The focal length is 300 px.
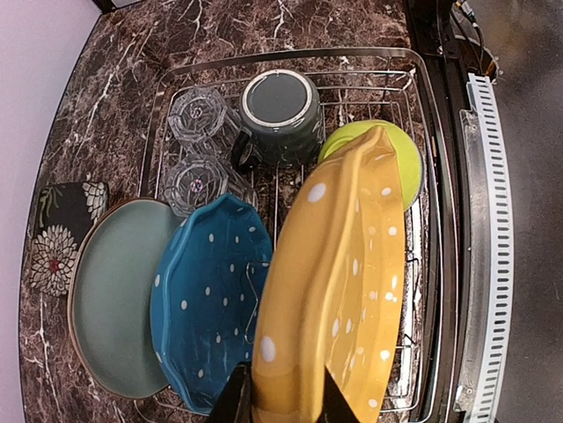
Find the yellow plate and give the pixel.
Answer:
[339,291]

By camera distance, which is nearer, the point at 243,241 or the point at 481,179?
the point at 243,241

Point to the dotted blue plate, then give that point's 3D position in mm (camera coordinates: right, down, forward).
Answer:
(207, 300), at (-55, 71, 236)

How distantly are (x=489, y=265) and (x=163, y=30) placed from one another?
68.4cm

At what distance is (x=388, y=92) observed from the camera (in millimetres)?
384

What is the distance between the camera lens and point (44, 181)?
0.483 m

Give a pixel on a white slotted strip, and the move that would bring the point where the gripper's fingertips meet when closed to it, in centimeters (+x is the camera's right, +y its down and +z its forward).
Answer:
(501, 248), offset (29.1, -0.8, 21.7)

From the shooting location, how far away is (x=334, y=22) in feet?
1.406

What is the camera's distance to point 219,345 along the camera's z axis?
247 millimetres

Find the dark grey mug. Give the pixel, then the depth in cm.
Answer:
(280, 106), 28.5 cm

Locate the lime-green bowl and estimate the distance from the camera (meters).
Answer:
[405,159], 0.264 meters

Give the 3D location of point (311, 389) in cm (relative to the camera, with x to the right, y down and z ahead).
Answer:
(0.9, 4.2, 6.3)

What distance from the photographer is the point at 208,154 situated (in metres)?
0.298

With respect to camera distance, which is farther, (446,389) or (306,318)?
(446,389)

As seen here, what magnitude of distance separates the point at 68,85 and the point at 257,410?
73.8cm

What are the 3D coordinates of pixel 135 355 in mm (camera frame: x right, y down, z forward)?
(-126, 129, 233)

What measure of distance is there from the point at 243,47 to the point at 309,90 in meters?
0.244

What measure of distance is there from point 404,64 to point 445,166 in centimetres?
17.0

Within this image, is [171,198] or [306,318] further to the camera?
[171,198]

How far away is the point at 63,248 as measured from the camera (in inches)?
16.83

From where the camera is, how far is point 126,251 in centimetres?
24.0

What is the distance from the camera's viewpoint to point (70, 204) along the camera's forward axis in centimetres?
43.8
